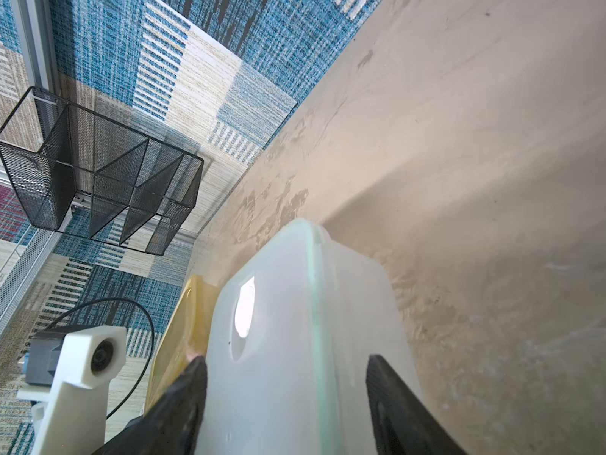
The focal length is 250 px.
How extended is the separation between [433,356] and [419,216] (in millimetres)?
78

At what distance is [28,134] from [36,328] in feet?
1.461

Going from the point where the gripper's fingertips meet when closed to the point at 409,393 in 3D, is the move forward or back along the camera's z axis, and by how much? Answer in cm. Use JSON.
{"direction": "back", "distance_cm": 1.9}

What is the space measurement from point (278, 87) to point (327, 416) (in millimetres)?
457

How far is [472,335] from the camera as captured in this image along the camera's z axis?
127mm

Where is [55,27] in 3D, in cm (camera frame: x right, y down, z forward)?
(-38.8, -29.0, 37.2)

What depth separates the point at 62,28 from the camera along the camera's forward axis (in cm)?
37.3

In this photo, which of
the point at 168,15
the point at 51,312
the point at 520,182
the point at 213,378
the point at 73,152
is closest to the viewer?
the point at 520,182

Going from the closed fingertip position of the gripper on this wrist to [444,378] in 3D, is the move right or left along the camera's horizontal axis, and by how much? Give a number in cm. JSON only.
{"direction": "right", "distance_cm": 7.5}

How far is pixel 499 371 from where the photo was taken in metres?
0.115

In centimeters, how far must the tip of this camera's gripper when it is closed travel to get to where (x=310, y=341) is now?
2.3

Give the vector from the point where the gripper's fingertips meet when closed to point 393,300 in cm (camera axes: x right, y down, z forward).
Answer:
(6.2, -0.7, 6.9)

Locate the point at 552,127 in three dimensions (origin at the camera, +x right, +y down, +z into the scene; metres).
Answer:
(0.118, -0.044, 0.128)

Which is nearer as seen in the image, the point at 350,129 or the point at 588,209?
the point at 588,209

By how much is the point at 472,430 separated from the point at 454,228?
8.9cm

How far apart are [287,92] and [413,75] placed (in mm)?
281

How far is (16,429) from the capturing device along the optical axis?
0.534 meters

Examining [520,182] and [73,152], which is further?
[73,152]

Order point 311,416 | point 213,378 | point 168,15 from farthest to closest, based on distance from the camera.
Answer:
1. point 168,15
2. point 213,378
3. point 311,416

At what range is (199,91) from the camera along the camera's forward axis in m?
0.459

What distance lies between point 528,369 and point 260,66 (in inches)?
18.12

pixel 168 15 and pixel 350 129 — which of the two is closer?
pixel 350 129

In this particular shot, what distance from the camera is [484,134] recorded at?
0.154 metres

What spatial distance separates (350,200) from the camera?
235 mm

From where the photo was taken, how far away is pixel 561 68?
0.133 meters

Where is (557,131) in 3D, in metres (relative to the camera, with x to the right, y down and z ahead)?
(0.119, -0.042, 0.126)

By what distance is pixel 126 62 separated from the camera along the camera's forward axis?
41.9 centimetres
